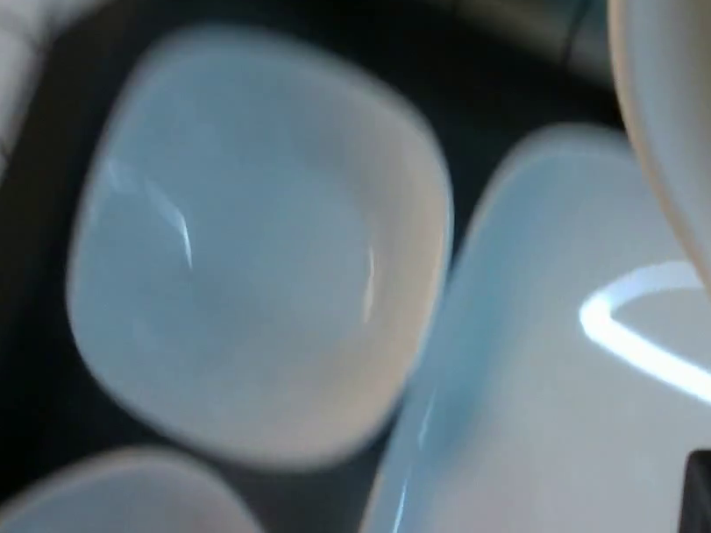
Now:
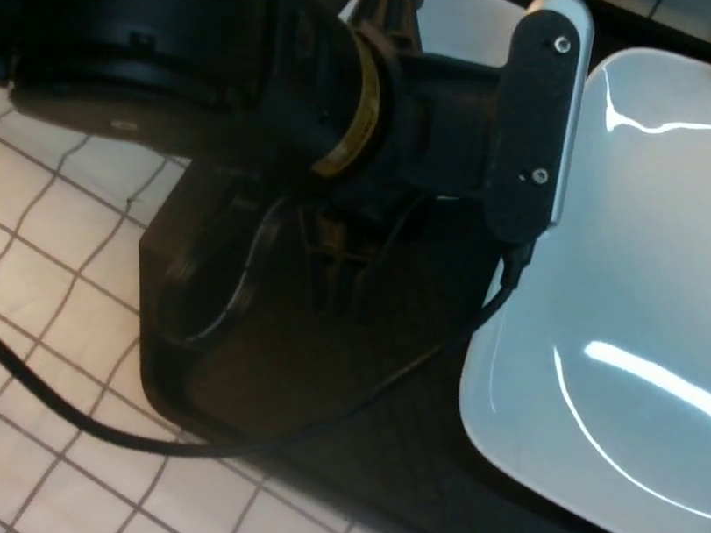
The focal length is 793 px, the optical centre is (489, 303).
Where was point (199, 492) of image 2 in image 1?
out of view
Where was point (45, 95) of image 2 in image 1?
moved
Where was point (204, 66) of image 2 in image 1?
moved
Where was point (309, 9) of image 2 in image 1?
moved
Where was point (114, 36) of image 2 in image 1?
moved
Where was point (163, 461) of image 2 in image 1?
out of view
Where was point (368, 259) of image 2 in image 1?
moved
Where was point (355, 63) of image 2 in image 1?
moved
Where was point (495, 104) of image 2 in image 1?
moved
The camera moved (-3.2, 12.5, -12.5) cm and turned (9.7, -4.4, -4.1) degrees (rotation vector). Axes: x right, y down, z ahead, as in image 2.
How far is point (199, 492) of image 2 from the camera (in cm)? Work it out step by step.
Match in image 1: out of view, so can't triangulate
Depth by eye ≈ 38.3 cm
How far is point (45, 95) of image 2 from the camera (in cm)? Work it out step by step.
Match in image 1: it moved, so can't triangulate
Depth by eye ≈ 17.6 cm
